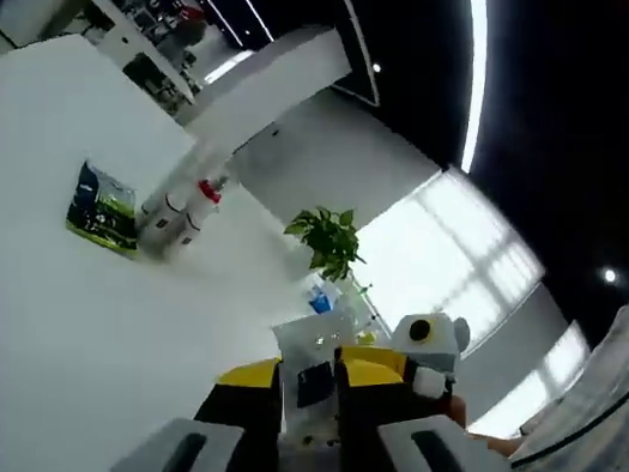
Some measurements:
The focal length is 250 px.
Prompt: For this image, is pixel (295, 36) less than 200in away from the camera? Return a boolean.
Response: true

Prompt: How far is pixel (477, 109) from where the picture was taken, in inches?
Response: approx. 59.0in

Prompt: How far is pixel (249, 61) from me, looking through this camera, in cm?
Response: approx. 233.5cm

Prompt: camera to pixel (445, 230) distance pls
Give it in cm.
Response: approx. 237.0cm

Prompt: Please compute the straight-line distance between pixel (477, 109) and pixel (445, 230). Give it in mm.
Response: approx. 1279mm

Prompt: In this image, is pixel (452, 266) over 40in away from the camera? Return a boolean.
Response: true

